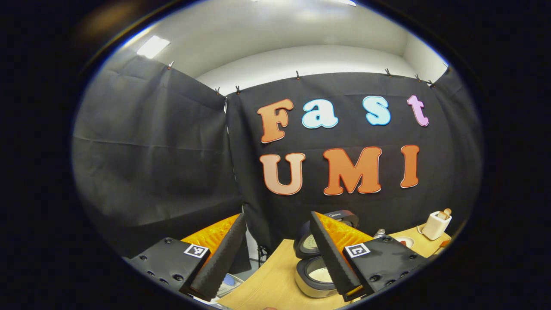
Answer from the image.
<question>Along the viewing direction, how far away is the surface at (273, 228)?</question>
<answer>approx. 101.7 centimetres</answer>
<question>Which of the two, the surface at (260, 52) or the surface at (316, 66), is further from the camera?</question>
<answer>the surface at (260, 52)</answer>
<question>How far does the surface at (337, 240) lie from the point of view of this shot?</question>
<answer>approx. 8.4 centimetres</answer>
